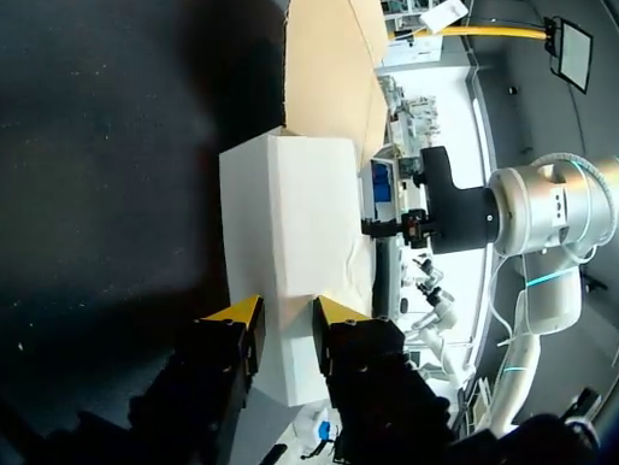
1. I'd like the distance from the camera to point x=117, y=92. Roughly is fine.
6cm
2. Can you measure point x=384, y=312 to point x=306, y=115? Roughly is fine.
136cm
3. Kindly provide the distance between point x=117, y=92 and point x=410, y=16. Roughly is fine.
410cm
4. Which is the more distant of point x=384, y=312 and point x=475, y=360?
Point x=475, y=360
